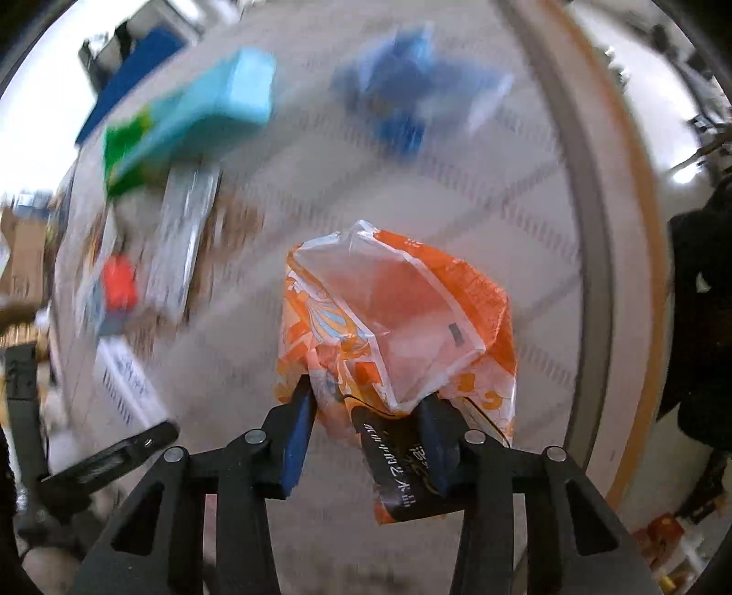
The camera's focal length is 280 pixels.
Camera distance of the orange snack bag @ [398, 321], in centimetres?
9.8

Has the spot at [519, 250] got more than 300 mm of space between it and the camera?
No.

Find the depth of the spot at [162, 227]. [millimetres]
169

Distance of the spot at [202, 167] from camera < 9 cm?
No.

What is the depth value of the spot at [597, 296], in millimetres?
98

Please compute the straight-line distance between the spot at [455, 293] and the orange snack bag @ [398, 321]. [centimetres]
2.2

